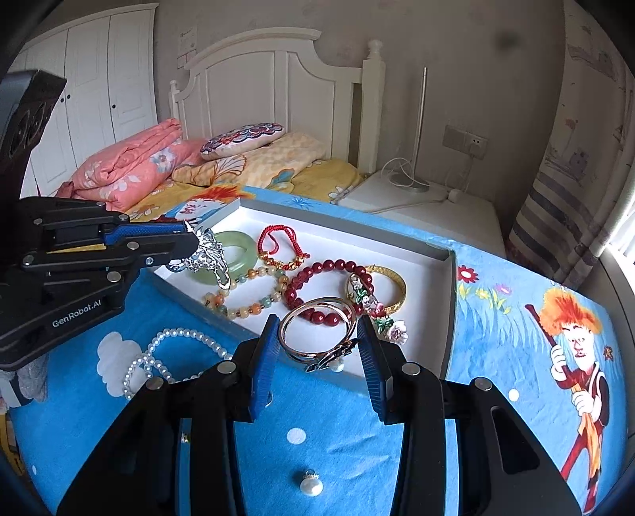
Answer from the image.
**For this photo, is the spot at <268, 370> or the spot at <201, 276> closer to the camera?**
Of the spot at <268, 370> and the spot at <201, 276>, the lower depth value goes to the spot at <268, 370>.

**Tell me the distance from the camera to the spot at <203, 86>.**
As far as I can tell, the spot at <203, 86> is 109.9 centimetres from the camera.

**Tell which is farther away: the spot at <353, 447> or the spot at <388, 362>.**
Of the pair the spot at <353, 447> and the spot at <388, 362>, the one farther out is the spot at <353, 447>.

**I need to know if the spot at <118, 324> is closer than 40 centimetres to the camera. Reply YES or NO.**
YES

